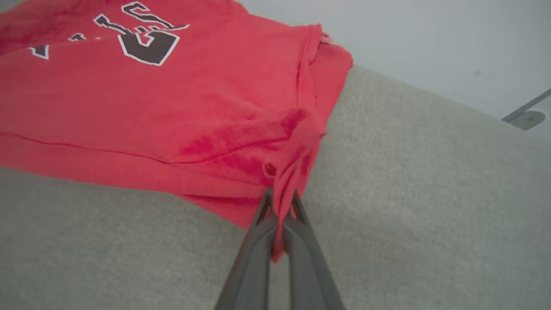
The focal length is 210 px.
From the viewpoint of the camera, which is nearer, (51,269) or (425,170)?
(51,269)

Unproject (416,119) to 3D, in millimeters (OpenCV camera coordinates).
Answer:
(150, -37, 221)

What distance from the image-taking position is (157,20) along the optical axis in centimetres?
22.5

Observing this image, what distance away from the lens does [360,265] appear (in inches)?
6.08

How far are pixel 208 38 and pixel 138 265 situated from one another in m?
0.213

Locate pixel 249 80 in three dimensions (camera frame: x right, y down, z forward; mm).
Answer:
(-23, -68, 195)

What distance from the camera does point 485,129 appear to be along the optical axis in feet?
0.743

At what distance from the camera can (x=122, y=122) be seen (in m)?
0.168

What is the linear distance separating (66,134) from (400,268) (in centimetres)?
27.8

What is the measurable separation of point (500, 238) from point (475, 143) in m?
0.096

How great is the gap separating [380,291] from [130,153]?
8.24 inches

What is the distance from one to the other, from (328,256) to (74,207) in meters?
0.199

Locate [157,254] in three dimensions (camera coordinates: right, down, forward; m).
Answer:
(-0.084, 0.072, 0.149)

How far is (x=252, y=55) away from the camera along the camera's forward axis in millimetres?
211

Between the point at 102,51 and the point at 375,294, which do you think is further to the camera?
the point at 102,51

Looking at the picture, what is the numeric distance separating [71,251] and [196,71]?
0.569ft

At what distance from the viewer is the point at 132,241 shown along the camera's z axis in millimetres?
152

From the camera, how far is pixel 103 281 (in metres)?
0.142

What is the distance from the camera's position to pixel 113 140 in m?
0.161

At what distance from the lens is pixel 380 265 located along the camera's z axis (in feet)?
0.509
